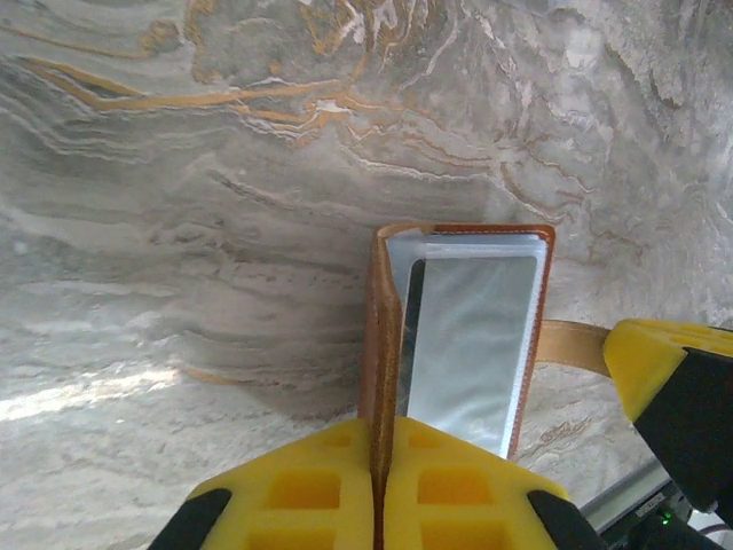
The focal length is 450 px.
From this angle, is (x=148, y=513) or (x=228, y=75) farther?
(x=148, y=513)

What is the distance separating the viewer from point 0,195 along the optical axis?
0.095 metres

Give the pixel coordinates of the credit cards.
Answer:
(409, 332)

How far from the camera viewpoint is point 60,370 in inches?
4.37

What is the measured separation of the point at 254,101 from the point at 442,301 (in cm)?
7.8

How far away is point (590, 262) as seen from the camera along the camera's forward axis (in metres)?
0.231

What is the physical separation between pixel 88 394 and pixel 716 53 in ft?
1.060

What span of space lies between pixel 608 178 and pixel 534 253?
0.098m

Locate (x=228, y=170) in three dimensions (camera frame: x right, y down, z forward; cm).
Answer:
(-3.8, -2.8, 11.9)

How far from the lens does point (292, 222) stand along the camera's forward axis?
0.134 meters

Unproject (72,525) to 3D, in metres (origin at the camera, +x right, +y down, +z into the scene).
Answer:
(-0.083, 0.070, 0.124)

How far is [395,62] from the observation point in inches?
5.39

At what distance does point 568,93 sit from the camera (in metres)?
0.184

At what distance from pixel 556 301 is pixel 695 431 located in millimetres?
83

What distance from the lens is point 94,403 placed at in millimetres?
118

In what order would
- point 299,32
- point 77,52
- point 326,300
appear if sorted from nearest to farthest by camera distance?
point 77,52, point 299,32, point 326,300

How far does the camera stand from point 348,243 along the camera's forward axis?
0.481 feet

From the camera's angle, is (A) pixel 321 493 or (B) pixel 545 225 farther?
(B) pixel 545 225
